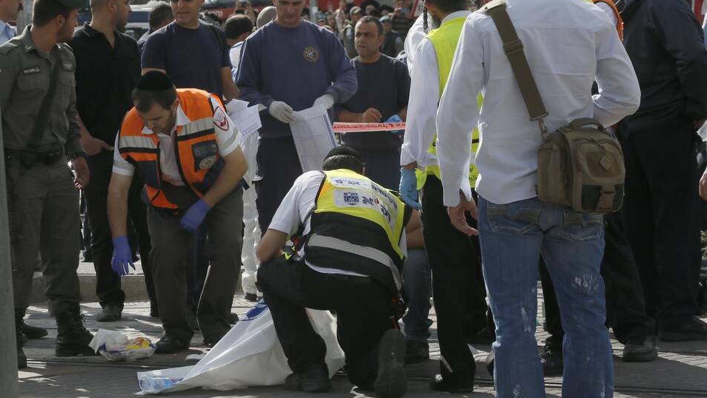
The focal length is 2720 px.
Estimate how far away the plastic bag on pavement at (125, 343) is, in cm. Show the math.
Edge pixels: (89, 344), (154, 348)
Actual span ~ 35.9 cm
Apparent span = sqrt((154 - 89)**2 + (348 - 344)**2) = 65 px
Distance from the camera = focal length * actual span / apparent span = 2720 * 35.9 / 65 = 1502.3 cm
